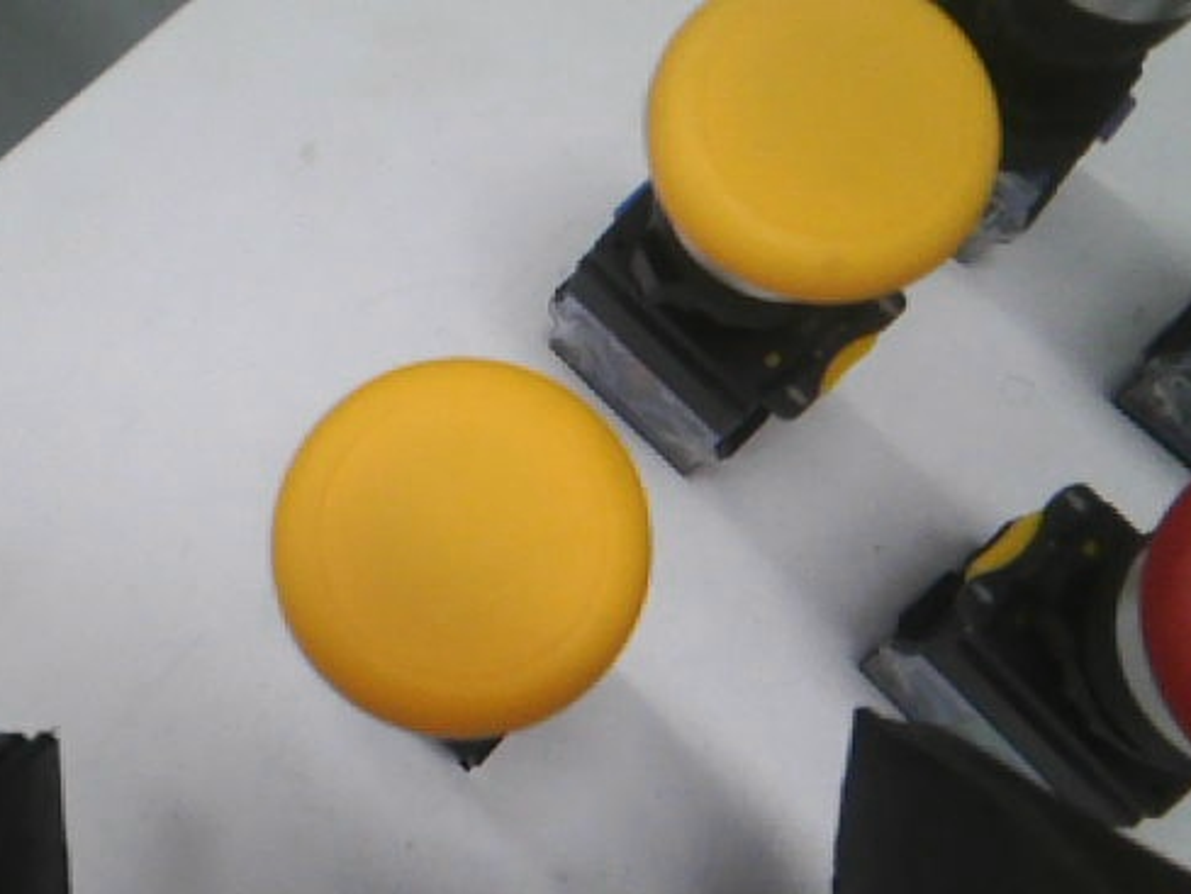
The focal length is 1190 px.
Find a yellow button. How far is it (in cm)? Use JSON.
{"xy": [463, 522], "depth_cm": 11.8}
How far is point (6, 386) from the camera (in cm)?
19.7
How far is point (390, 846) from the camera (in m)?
0.185
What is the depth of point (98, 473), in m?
0.195
